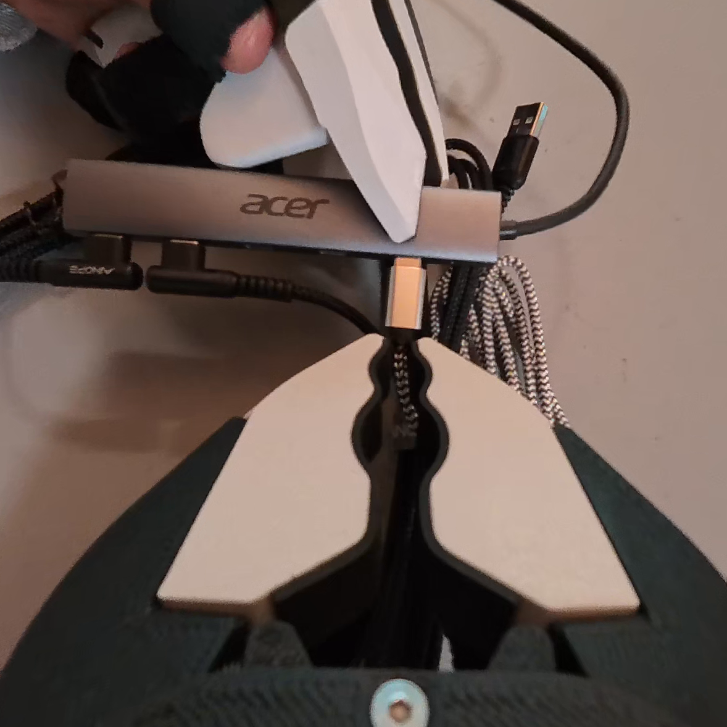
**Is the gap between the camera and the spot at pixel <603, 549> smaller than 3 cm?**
no

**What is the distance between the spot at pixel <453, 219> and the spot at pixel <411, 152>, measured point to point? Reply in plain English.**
Straight-line distance, the spot at pixel <453, 219> to the spot at pixel <411, 152>: 2.1 cm.

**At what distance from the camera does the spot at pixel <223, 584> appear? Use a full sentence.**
From where the picture was taken, the spot at pixel <223, 584> is about 6.8 cm away.

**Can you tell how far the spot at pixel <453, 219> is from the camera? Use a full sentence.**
In this image, the depth of the spot at pixel <453, 219> is roughly 14.0 cm.

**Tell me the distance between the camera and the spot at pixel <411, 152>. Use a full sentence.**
The spot at pixel <411, 152> has a depth from the camera of 13.2 cm.

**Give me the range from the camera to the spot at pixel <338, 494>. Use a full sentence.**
From where the picture was taken, the spot at pixel <338, 494> is about 8.1 cm away.

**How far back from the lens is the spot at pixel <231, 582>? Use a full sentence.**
Seen from the camera, the spot at pixel <231, 582> lies at a depth of 6.8 cm.

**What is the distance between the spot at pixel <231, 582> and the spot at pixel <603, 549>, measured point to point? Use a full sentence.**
The distance separating the spot at pixel <231, 582> and the spot at pixel <603, 549> is roughly 5.3 cm.

